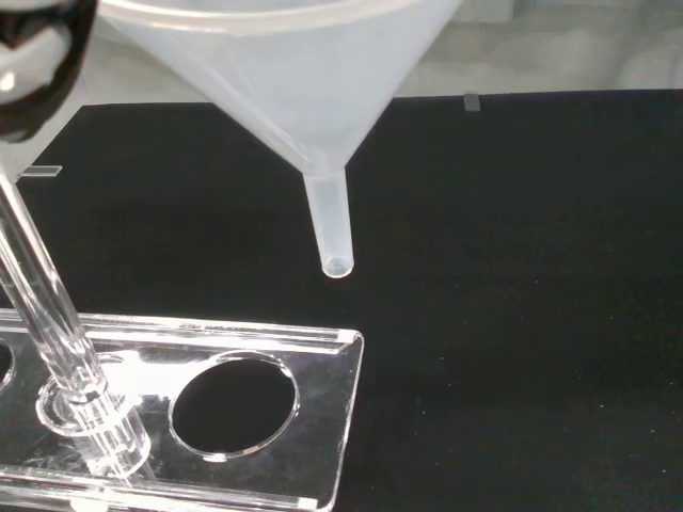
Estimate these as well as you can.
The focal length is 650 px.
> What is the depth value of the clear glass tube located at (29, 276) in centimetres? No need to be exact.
20
